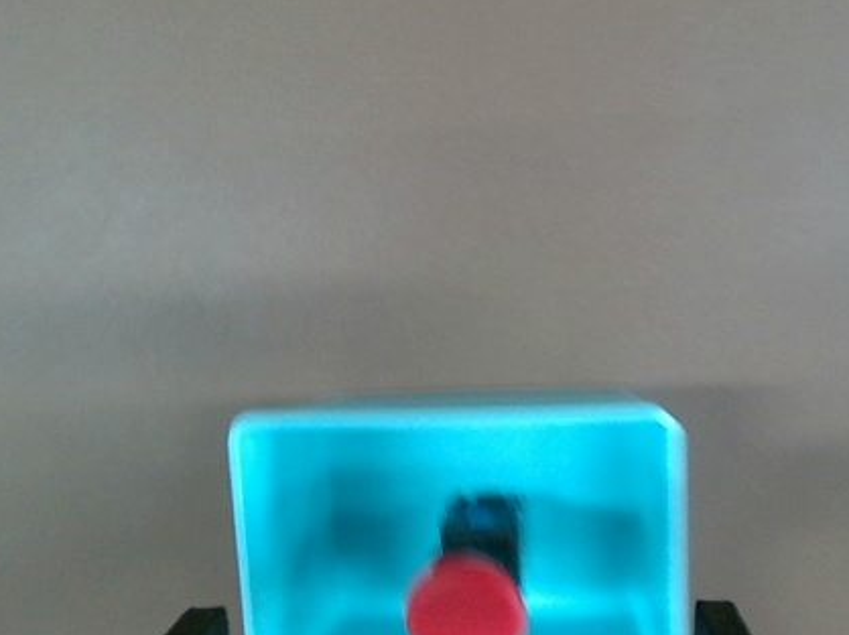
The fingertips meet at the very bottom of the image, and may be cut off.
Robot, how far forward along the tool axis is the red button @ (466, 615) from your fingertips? 0.077 m
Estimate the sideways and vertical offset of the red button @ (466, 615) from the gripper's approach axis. left: 0.005 m, then down: 0.035 m
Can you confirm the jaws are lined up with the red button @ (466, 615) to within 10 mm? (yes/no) no
